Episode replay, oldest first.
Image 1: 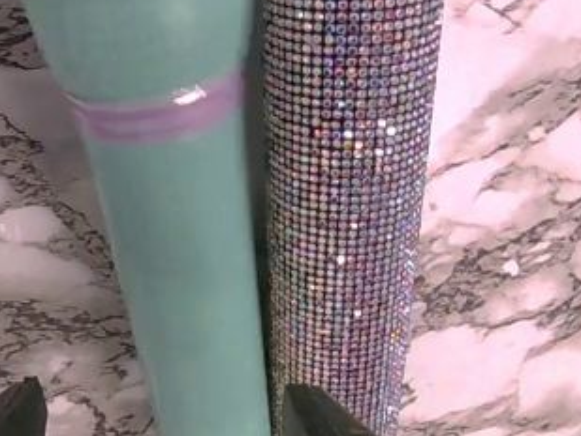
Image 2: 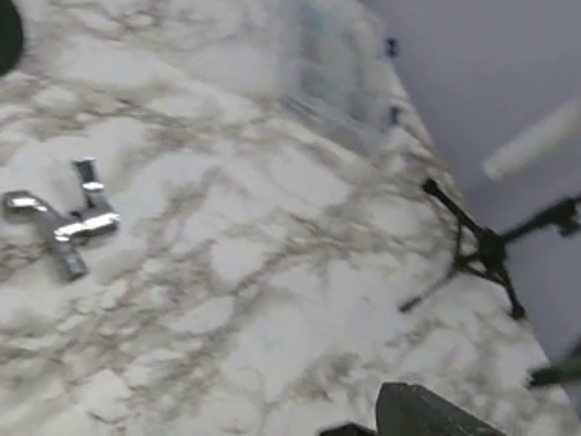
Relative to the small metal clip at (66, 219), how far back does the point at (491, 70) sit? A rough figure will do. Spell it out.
Forty centimetres.

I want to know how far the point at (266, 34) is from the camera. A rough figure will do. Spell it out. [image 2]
Eighty-six centimetres.

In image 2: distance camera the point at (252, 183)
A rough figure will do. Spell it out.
Seventy-three centimetres.

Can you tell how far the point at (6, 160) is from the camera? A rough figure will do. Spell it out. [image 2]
Fifty-seven centimetres.

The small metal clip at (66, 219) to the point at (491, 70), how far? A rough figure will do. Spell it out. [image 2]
Sixty centimetres.

